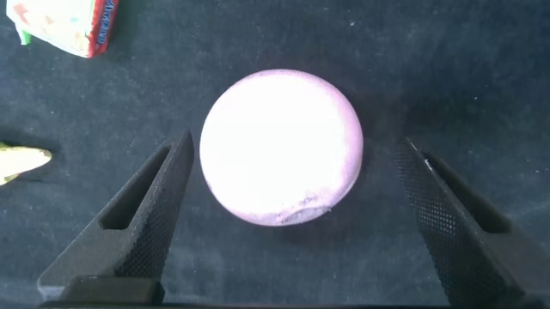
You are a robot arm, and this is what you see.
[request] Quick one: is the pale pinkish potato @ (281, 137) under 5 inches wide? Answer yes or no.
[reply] Yes.
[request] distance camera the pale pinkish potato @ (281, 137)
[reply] 3.8 inches.
